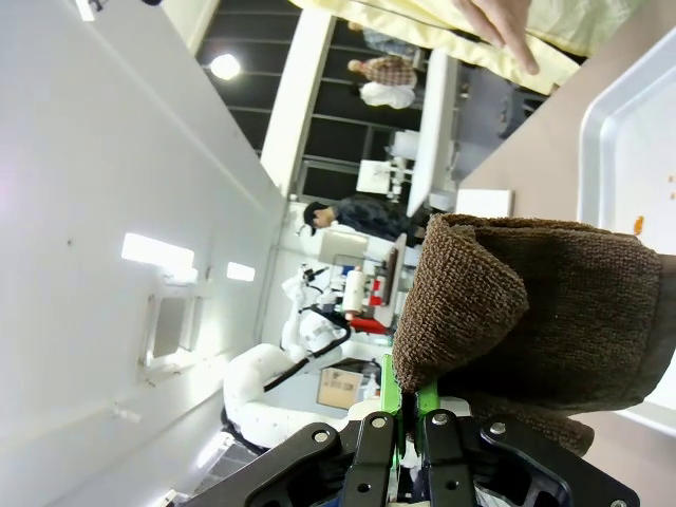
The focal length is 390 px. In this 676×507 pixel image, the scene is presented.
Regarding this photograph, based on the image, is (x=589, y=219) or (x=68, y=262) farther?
(x=68, y=262)

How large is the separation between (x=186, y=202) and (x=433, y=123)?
6.947 feet

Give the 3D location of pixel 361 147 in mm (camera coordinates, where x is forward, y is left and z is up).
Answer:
(6430, -508, 2038)

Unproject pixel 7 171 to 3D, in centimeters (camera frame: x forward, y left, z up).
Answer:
(119.4, 139.6, 40.3)

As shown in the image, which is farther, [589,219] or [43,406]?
[43,406]

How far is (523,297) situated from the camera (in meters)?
0.102

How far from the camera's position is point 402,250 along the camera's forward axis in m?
2.406

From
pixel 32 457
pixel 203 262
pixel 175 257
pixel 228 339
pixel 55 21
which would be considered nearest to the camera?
pixel 55 21

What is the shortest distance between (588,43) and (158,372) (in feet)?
11.185

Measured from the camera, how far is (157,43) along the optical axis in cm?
204.3

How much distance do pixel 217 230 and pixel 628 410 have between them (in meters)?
3.980

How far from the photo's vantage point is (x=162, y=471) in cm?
305.7

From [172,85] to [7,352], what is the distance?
6.770ft

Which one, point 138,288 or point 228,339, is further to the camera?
point 228,339

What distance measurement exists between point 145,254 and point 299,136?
13.948ft

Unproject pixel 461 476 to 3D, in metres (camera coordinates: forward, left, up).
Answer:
(0.076, -0.029, -0.048)

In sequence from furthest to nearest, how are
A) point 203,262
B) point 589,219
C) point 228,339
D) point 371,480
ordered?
point 228,339 → point 203,262 → point 589,219 → point 371,480

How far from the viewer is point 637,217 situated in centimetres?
30.9

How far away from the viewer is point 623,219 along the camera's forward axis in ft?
1.101

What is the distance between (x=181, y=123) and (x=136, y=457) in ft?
8.891

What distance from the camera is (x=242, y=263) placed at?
4.961m

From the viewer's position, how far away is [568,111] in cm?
48.1

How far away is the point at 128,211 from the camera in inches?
88.89
